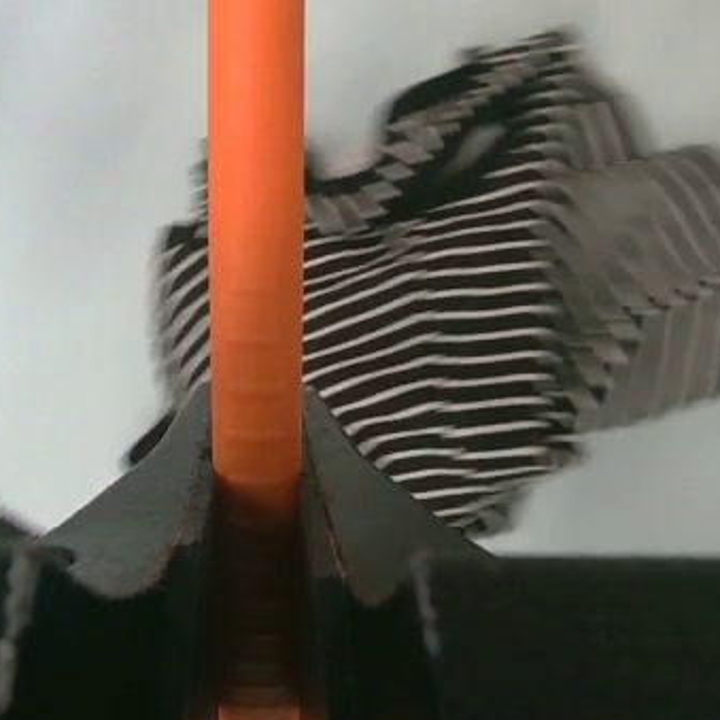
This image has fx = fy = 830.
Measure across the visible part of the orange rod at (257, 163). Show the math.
Physical size: about 1.1 cm
Edge pixels: (209, 163), (302, 163)
Apparent size = 302 - 209 = 93 px
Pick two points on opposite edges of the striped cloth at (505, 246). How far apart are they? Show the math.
Physical size: about 16.4 cm
Edge pixels: (415, 87), (608, 427)
Apparent size = sqrt((608 - 415)^2 + (427 - 87)^2) = 391 px
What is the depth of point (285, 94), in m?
0.091
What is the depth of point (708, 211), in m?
0.331
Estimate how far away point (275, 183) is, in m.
0.093
